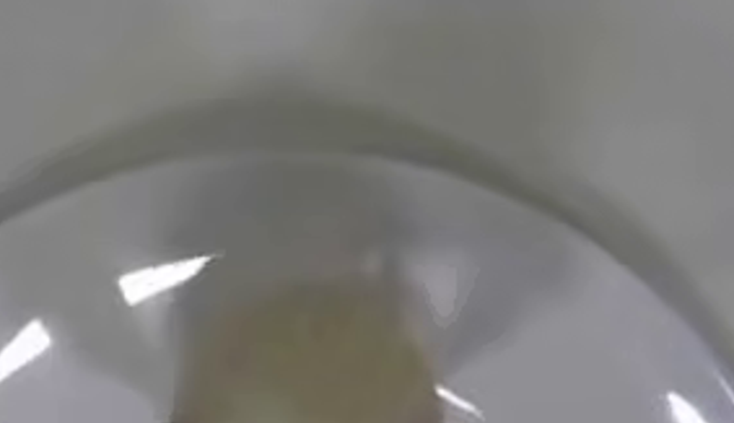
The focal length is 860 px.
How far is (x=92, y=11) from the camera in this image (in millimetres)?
265

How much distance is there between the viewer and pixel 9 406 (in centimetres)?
22.8

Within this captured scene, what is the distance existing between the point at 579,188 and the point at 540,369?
63 mm

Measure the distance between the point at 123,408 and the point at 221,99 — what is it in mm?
99

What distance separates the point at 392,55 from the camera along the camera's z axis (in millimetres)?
283

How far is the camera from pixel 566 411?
265mm

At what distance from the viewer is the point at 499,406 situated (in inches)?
10.37

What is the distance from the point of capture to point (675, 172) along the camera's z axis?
298 millimetres

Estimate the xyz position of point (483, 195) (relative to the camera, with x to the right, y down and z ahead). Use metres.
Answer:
(0.032, -0.004, 0.253)

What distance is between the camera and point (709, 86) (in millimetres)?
307

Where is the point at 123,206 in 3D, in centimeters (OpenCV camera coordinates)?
(-6.8, -0.1, 23.2)

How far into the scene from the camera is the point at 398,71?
283 mm

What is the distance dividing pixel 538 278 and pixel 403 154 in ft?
0.188

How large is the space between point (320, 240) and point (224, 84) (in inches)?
2.42

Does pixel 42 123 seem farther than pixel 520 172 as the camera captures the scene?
No

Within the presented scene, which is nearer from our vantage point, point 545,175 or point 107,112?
point 107,112

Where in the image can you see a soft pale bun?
(304,398)
